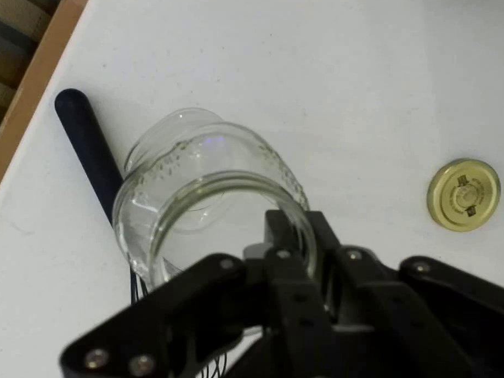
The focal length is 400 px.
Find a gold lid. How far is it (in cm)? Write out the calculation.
Location: (463, 194)
Opposite edges: (459, 232), (466, 158)
Apparent size = sqrt((466 - 459)^2 + (232 - 158)^2) = 74 px
Actual size ≈ 6.5 cm
Distance from the camera = focal length * actual size / apparent size = 400 * 6.5 / 74 = 35.1 cm
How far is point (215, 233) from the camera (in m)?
0.320
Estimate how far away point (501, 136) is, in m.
0.358
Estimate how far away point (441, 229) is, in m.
0.367
